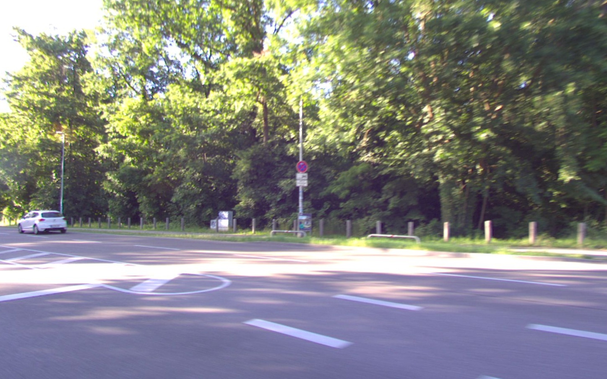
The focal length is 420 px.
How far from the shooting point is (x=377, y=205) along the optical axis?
21367 millimetres

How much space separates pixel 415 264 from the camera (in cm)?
1062

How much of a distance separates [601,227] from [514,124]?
7141 millimetres

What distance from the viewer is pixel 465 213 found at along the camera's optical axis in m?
19.7

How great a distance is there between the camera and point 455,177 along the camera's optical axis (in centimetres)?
1940

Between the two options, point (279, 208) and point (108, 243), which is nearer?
point (108, 243)

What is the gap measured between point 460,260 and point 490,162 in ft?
24.5

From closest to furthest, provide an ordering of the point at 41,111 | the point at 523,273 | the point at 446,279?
the point at 446,279
the point at 523,273
the point at 41,111

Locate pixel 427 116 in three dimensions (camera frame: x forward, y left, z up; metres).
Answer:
(19.40, -5.67, 3.24)

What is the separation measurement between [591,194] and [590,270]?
29.0ft

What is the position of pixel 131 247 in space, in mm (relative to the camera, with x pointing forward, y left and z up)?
(16260, 6780, -2245)

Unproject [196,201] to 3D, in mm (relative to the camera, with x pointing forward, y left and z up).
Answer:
(29278, 7516, -838)

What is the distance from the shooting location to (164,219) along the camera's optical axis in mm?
35782

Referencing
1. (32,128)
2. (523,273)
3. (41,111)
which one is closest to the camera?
(523,273)

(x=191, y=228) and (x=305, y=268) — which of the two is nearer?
(x=305, y=268)

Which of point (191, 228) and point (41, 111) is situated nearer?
point (191, 228)

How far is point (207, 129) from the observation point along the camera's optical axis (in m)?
30.4

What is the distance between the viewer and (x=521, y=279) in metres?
8.42

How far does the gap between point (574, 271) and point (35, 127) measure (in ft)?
160

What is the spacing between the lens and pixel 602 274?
8.98 m

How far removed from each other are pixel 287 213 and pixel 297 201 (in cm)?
99

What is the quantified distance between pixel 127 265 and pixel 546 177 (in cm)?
1853

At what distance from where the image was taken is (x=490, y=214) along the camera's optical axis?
24.4 m
